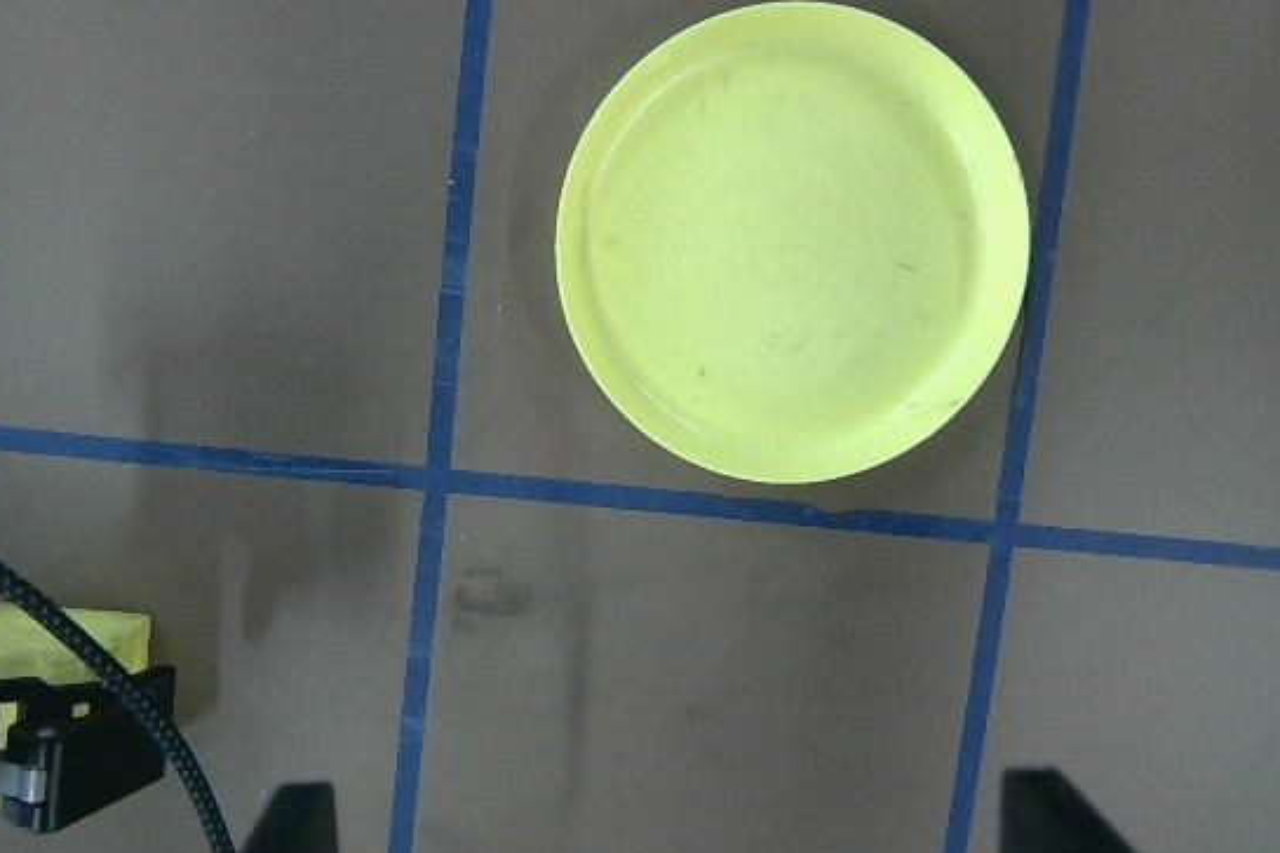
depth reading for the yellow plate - 0.434 m
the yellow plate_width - 0.185 m
